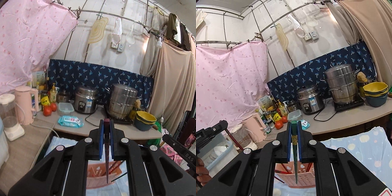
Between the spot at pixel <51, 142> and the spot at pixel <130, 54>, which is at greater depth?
spot at pixel <130, 54>
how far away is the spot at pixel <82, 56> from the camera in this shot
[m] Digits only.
1.134
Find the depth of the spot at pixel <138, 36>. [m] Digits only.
1.080
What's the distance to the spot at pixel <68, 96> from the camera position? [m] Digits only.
1.048
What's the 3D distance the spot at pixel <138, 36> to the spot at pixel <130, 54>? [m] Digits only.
0.341
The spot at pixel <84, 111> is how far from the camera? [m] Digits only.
0.915
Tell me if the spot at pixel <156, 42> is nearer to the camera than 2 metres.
Yes
